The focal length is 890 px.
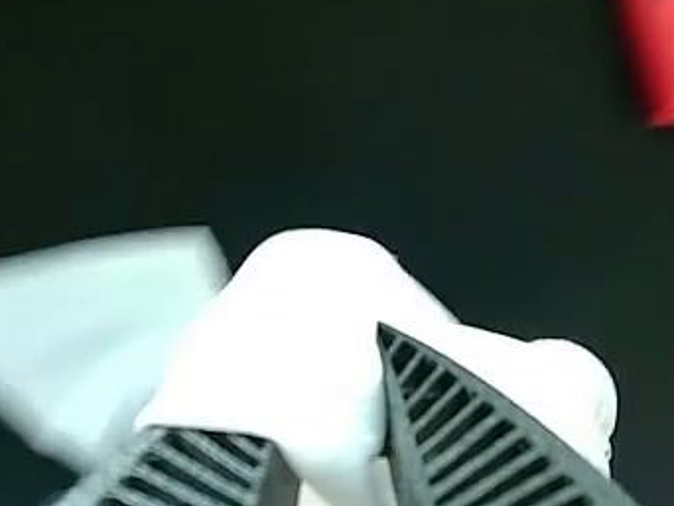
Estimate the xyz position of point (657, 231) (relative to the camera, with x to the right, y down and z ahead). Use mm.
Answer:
(158, -11, 427)

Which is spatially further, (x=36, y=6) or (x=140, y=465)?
(x=36, y=6)

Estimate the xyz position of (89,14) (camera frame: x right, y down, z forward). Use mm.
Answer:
(-143, -140, 541)

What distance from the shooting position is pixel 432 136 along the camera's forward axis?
498mm

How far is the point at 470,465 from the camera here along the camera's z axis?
0.330 ft

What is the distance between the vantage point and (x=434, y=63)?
522 millimetres

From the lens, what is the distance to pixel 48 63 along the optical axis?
55.4 cm

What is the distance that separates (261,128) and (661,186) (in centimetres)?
23.2

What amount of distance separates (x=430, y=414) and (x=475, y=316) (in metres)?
0.329

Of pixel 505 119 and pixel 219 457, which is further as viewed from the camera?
pixel 505 119

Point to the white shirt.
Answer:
[292, 316]

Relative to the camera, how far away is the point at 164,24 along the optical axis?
0.540 metres

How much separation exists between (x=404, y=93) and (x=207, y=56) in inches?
4.69

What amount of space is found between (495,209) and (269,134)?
146mm

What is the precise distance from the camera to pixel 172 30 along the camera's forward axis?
21.26 inches

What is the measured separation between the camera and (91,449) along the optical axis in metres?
0.452

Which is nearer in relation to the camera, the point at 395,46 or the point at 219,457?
the point at 219,457

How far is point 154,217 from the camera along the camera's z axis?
0.516m
